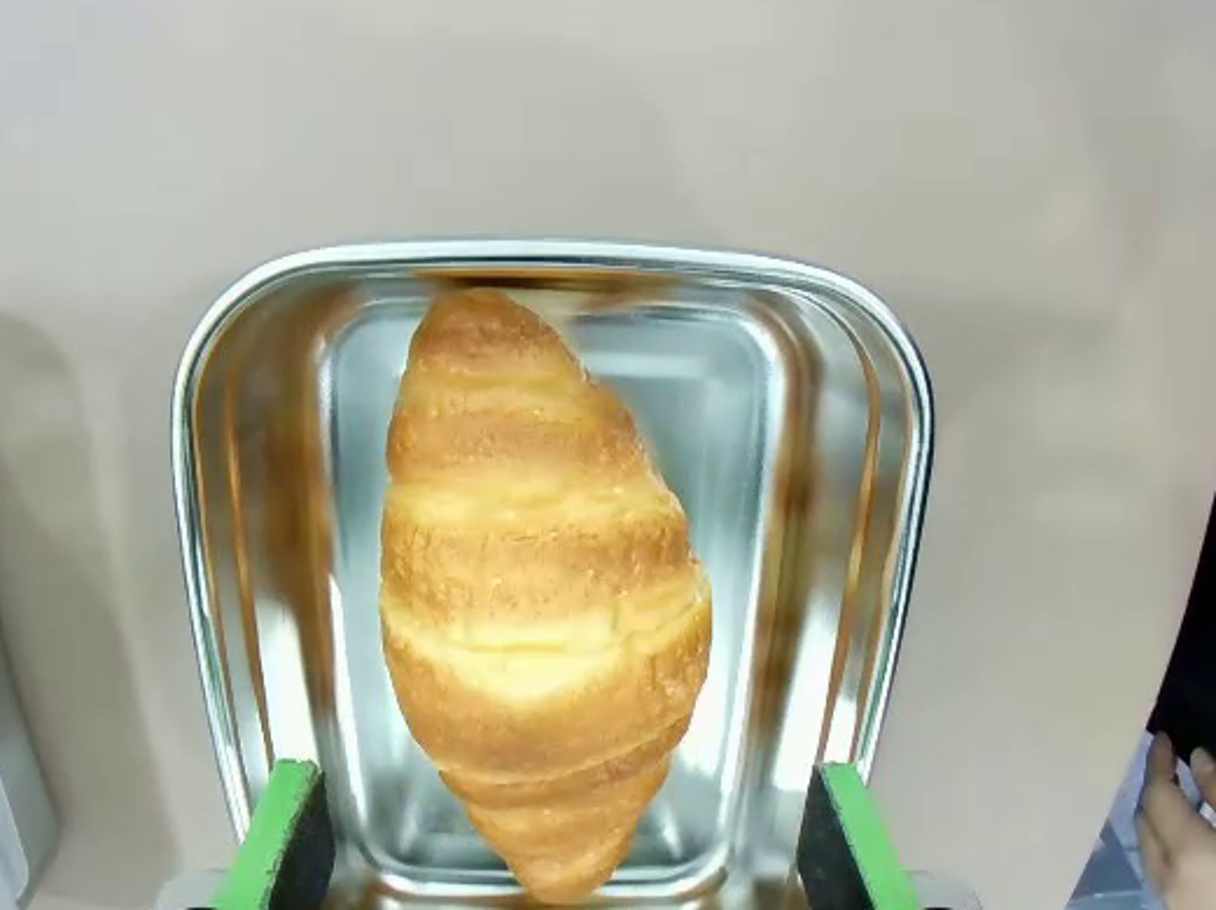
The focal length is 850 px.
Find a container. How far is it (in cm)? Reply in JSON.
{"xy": [773, 381], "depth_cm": 17.6}
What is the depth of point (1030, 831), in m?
0.234
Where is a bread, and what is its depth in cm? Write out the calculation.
Position in the image: (544, 584)
Edges: (381, 591), (708, 602)
Size in pixels = √((708 − 381)² + (602 − 591)²) = 327 px
True size ≈ 6.3 cm
Distance = focal length × true size ÷ size in pixels = 850 × 6.3 ÷ 327 = 16.4 cm
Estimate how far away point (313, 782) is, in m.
0.123
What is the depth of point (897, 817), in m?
0.228
